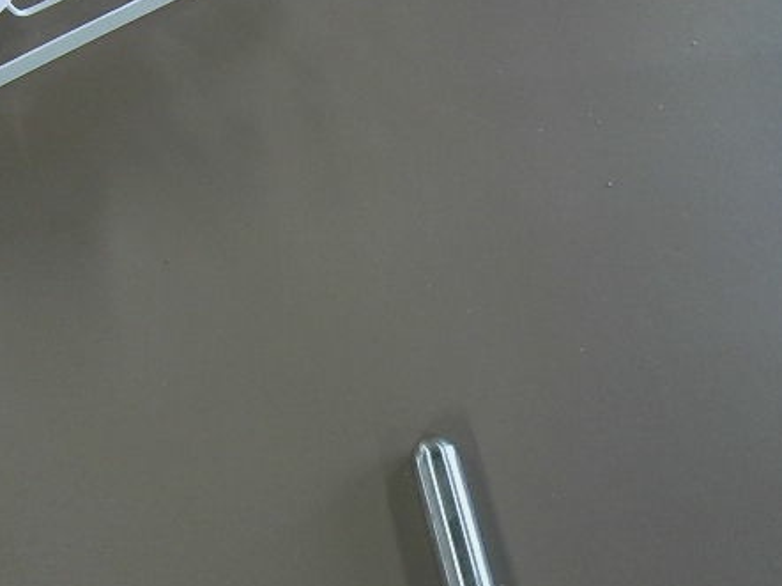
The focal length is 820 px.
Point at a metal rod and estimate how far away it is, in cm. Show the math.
Pixel: (448, 505)
Edge pixels: (438, 555), (482, 543)
Size in pixels = sqrt((482 - 438)**2 + (555 - 543)**2) = 46 px
Real size ~ 2.1 cm
Distance = focal length * real size / size in pixels = 820 * 2.1 / 46 = 37.4 cm
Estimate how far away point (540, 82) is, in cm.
47.2
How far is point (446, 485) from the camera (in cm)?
39.2
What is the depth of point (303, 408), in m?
0.406
